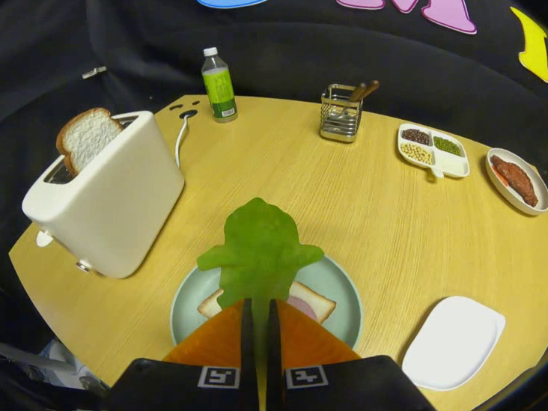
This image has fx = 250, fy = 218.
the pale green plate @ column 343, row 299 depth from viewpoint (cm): 23.7
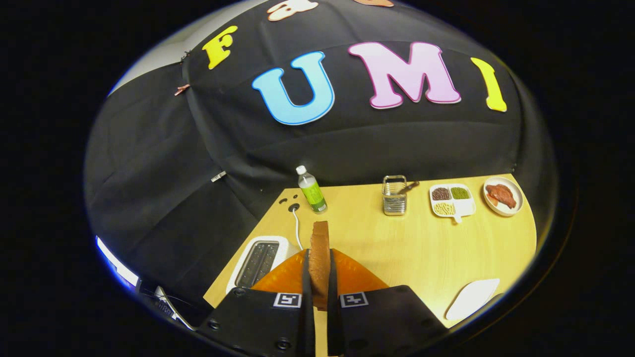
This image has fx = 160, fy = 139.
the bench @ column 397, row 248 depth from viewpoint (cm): 37.1
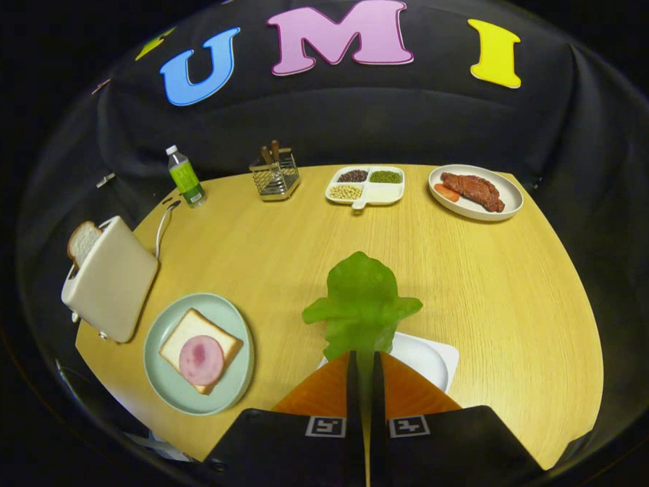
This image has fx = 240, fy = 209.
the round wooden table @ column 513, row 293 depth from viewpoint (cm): 23.5
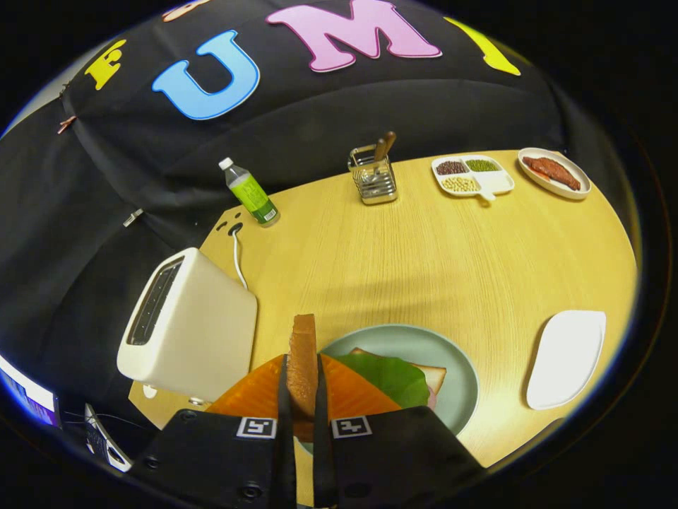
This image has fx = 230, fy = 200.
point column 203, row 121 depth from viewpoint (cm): 48.6
